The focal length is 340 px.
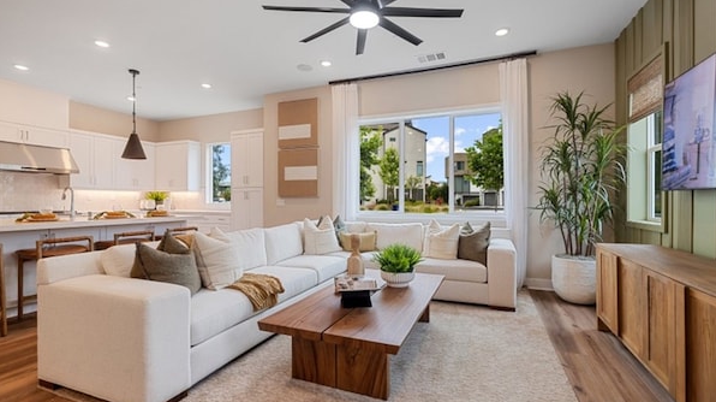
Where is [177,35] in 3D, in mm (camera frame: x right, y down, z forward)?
(-1995, -1823, 3751)

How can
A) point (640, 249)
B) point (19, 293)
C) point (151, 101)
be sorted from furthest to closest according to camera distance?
point (151, 101) → point (19, 293) → point (640, 249)

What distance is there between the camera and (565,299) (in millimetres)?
3582

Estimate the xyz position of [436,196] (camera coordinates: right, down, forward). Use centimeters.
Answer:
(117, -6, 494)

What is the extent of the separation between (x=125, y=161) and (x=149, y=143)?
610mm

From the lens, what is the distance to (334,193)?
525 cm

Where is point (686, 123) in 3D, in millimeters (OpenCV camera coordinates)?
(2295, -540, 2311)

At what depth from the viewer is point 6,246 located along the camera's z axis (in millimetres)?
3208

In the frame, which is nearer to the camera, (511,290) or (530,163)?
(511,290)

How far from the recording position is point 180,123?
7407mm

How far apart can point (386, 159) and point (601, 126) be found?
277cm

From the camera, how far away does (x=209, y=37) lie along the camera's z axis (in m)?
3.82

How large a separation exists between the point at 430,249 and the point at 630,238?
82.4 inches

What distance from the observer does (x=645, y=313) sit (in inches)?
80.0

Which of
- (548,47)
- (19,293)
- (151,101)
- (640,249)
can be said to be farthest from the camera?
(151,101)

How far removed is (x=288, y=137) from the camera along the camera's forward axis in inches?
222

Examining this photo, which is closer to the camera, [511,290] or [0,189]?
[511,290]

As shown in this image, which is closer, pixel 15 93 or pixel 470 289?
pixel 470 289

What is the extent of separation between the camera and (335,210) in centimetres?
525

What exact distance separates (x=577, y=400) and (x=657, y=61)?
9.66 feet

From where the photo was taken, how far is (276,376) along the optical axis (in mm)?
2146

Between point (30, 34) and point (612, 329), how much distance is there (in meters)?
6.23

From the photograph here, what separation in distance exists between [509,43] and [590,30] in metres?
0.81
